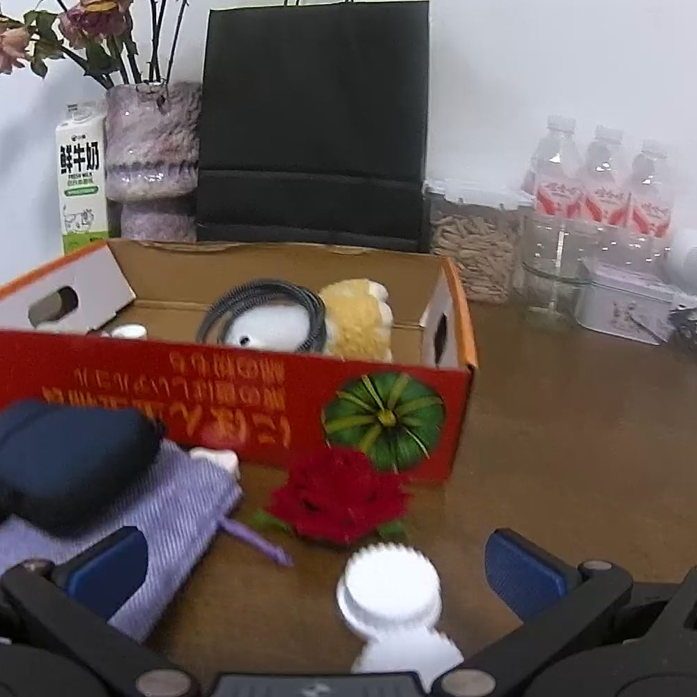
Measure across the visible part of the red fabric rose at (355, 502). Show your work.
Actual size: about 5.7 cm
Edge pixels: (283, 483), (404, 515)
Size in pixels = sqrt((404 - 283)^2 + (515 - 483)^2) = 125 px
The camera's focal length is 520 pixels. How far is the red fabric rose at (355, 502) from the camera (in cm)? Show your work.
Depth = focal length * actual size / size in pixels = 520 * 5.7 / 125 = 23.7 cm
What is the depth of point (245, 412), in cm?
26.3
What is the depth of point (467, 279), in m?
0.54
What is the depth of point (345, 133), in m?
0.49
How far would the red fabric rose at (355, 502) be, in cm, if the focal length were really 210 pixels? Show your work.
Depth = focal length * actual size / size in pixels = 210 * 5.7 / 125 = 9.6 cm
